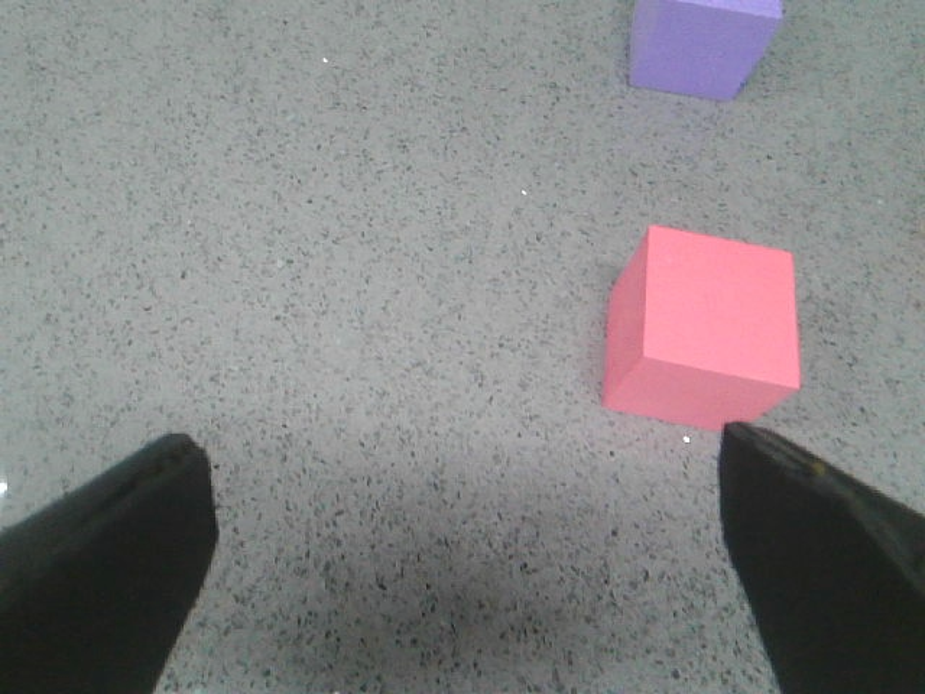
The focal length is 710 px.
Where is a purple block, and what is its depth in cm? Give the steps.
Position in the image: (695, 46)
Edges: (630, 49), (763, 49)
Size in the image = 763 - 630 = 133 px
True size: about 7.0 cm
Depth = focal length * true size / size in the image = 710 * 7.0 / 133 = 37.4 cm
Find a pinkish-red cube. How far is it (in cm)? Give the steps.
Position in the image: (701, 321)
Edges: (609, 313), (798, 349)
Size in the image = sqrt((798 - 609)^2 + (349 - 313)^2) = 192 px
True size: about 8.1 cm
Depth = focal length * true size / size in the image = 710 * 8.1 / 192 = 30.0 cm
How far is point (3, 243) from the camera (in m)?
0.328
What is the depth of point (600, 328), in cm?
33.8
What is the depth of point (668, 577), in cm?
28.9
